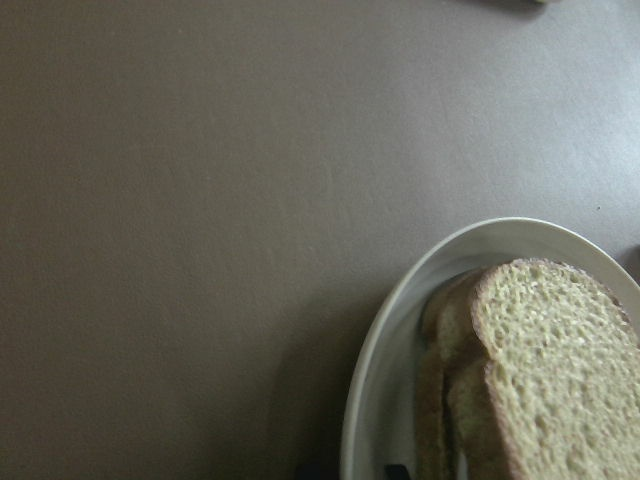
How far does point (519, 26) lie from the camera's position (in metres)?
0.293

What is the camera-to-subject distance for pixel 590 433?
150 millimetres

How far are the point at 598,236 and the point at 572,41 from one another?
14.4cm

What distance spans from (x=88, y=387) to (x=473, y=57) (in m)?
0.249

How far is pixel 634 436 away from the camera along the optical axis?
161mm

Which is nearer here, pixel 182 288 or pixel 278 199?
pixel 182 288

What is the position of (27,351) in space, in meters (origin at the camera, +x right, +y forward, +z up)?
(-0.084, 0.133, -0.031)

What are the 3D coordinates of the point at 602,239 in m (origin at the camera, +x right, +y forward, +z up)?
(0.165, 0.271, 0.002)

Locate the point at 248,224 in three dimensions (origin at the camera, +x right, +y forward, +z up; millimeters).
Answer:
(-27, 175, 7)

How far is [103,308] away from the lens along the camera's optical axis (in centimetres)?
14.5

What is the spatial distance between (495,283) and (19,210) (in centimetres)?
15.5

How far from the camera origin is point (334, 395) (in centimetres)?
17.1

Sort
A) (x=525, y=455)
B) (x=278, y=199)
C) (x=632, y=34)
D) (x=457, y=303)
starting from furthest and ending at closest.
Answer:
(x=632, y=34) > (x=278, y=199) > (x=457, y=303) > (x=525, y=455)

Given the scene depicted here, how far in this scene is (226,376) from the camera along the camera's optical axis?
156mm

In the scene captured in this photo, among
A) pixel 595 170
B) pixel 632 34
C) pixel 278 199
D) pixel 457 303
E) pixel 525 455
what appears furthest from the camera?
pixel 632 34

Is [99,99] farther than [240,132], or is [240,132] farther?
[240,132]

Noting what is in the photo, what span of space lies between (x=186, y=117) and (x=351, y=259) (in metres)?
0.085

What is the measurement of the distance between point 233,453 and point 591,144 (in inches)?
10.93

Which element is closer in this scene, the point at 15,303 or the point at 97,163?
the point at 15,303

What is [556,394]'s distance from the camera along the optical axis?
0.150m

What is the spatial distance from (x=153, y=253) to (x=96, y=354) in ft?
0.118

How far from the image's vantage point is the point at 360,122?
213 mm

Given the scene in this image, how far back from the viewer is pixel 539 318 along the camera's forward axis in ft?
0.533
